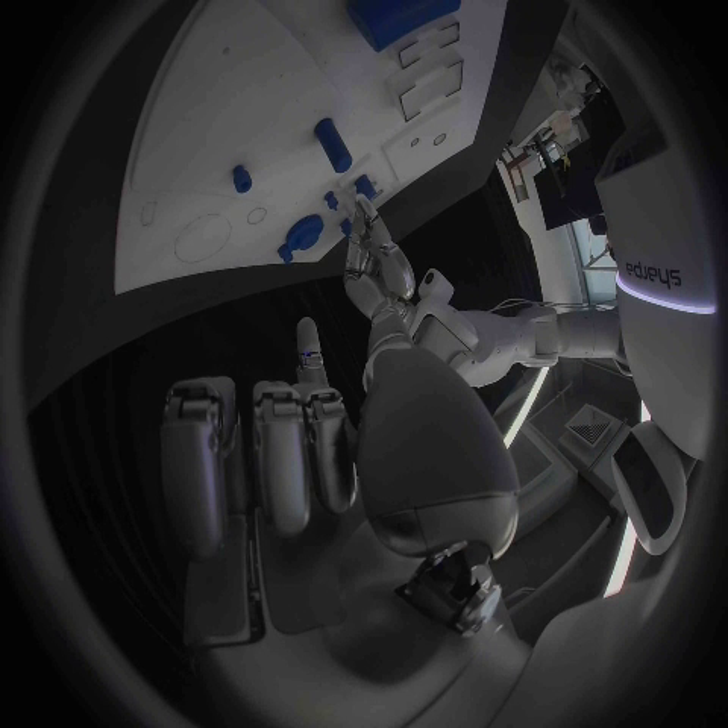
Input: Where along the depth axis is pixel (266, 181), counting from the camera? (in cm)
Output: 14.1 cm.
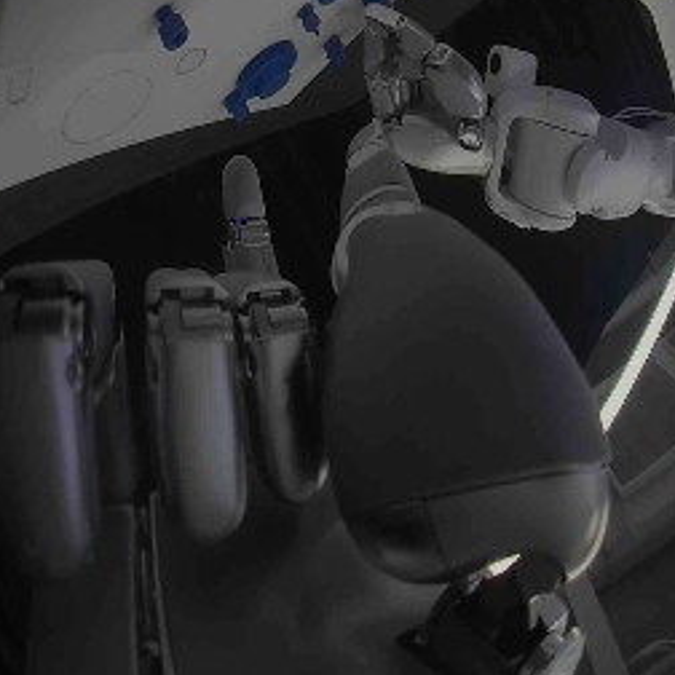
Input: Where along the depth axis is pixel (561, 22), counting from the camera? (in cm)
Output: 107.8 cm.
